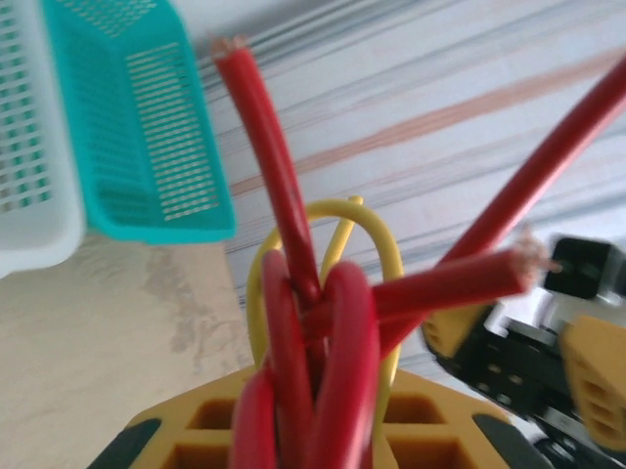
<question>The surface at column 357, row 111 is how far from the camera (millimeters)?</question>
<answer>725 mm</answer>
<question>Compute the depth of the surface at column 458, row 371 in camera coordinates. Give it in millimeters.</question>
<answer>261 mm</answer>
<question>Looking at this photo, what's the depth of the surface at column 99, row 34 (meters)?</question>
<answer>0.51 m</answer>
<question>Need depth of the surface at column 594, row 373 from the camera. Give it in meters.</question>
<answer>0.16 m</answer>
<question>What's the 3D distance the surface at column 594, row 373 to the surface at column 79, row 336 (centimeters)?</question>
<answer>40 cm</answer>
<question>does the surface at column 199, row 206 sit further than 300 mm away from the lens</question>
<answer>yes</answer>
